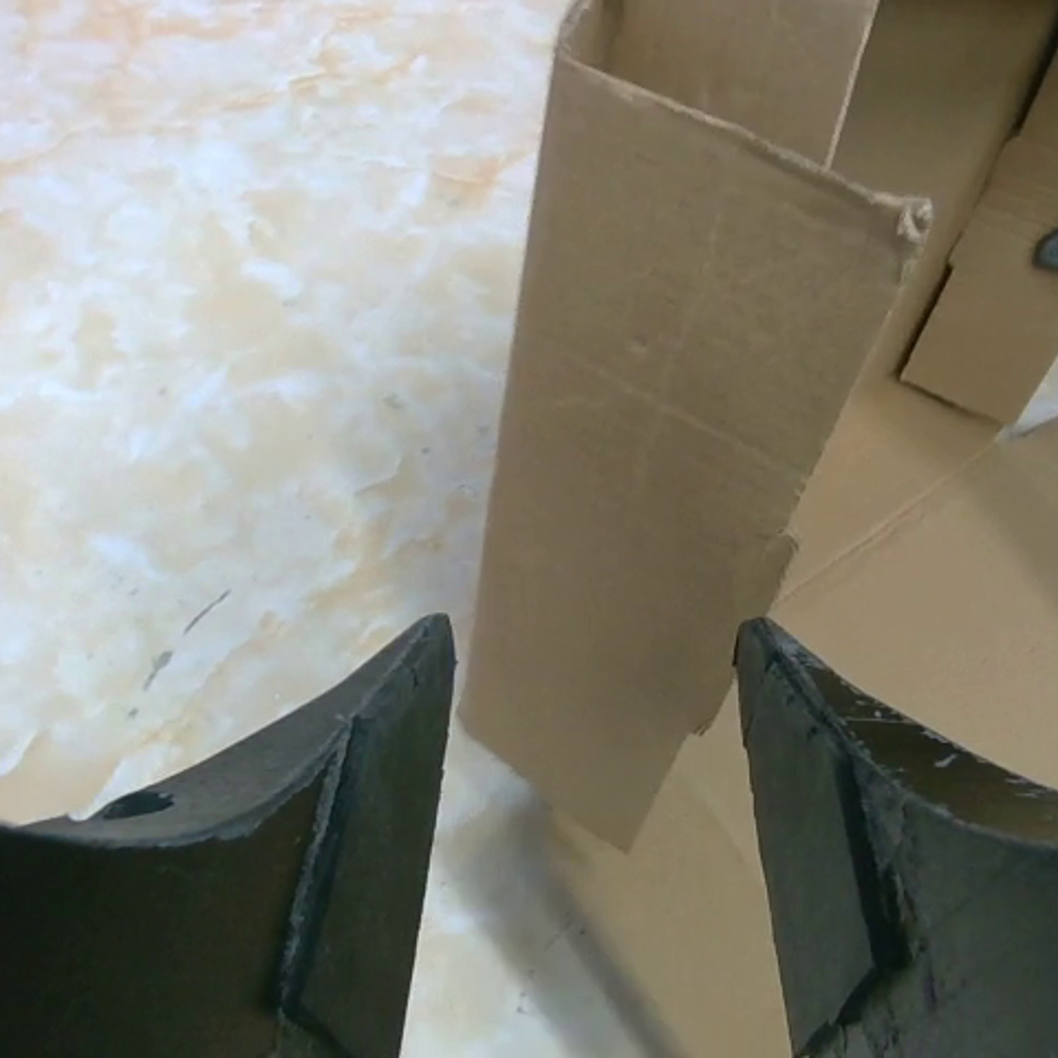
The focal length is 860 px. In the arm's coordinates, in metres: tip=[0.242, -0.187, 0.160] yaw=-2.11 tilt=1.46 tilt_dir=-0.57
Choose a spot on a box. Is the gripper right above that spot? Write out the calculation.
Box: pixel (728, 446)
Spot straight below the gripper: (483, 842)
Gap right in the picture ~ 0.015 m
Gap up in the picture ~ 0.028 m
Picture right, in the arm's axes = (cos(yaw), sin(yaw)) = (cos(-2.11), sin(-2.11)) = (-0.513, -0.858)
Picture up, in the arm's axes = (-sin(yaw), cos(yaw)) = (0.858, -0.513)
Move = gap right * picture right + gap up * picture up = 0.015 * (-0.513, -0.858) + 0.028 * (0.858, -0.513) = (0.016, -0.027) m
New position = tip + move = (0.242, -0.187) + (0.016, -0.027) = (0.258, -0.214) m
Length of the move = sqrt(0.016**2 + (-0.027)**2) = 0.031 m
Lined up (within 0.02 m)? 0.031 >= 0.02, so no
